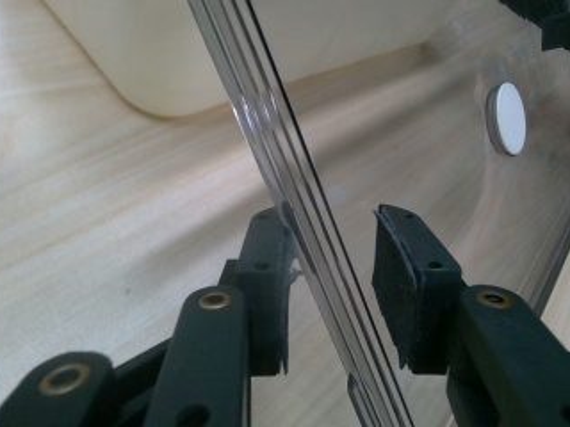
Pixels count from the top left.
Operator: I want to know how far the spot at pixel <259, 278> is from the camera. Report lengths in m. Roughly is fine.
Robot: About 0.08 m.
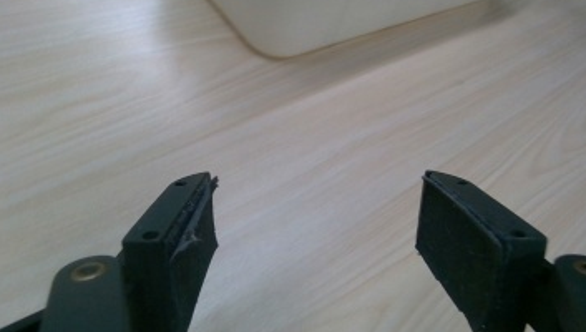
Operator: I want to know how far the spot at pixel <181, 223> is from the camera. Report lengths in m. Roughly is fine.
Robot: About 0.08 m.
